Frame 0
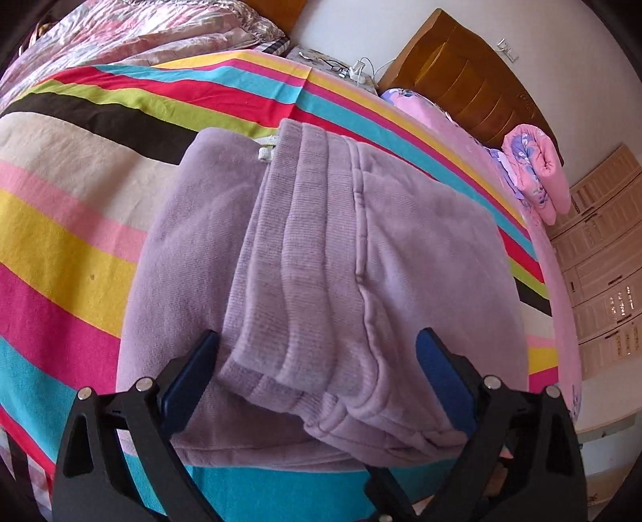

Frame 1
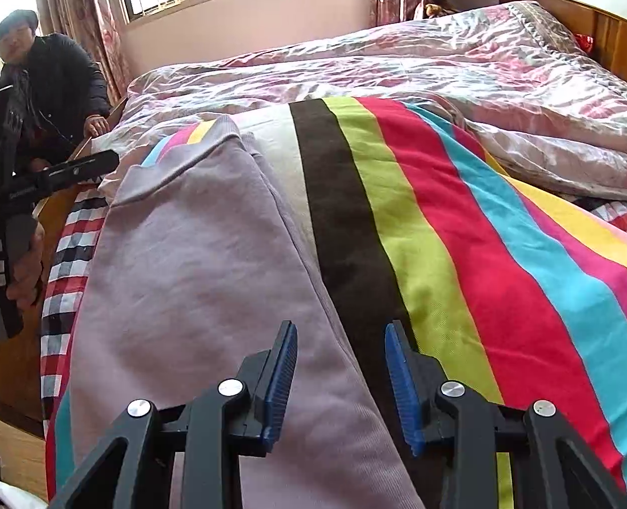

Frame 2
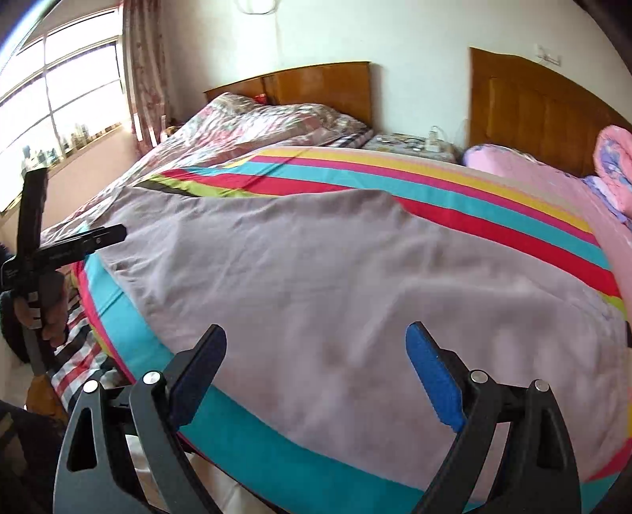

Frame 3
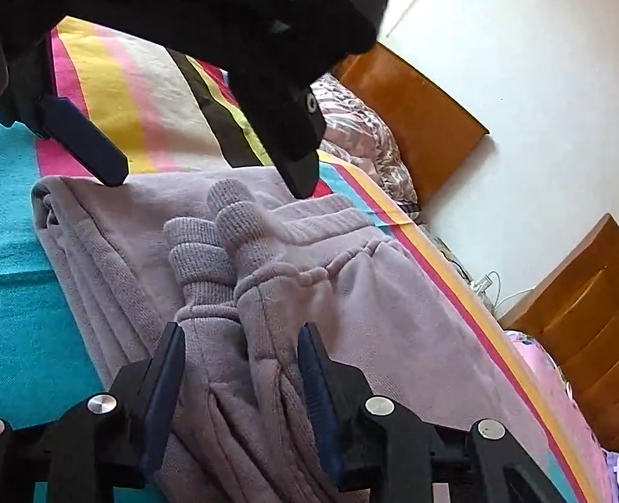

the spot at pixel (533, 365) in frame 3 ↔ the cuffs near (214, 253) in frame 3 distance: 117.7 cm
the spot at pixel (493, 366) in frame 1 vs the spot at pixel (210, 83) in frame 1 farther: the spot at pixel (210, 83) in frame 1
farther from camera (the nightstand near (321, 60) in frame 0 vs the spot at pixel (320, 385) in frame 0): the nightstand near (321, 60) in frame 0
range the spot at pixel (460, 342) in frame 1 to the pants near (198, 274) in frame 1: 16.2 cm
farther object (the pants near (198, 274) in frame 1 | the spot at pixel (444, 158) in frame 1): the spot at pixel (444, 158) in frame 1
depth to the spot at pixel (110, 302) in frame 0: 10.7 cm
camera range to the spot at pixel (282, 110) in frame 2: 135.9 cm
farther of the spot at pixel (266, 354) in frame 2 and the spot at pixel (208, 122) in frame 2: the spot at pixel (208, 122) in frame 2
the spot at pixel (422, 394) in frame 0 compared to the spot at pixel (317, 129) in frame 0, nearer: the spot at pixel (422, 394) in frame 0
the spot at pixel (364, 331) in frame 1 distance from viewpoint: 16.7 cm
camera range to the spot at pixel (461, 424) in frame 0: 6.2 cm
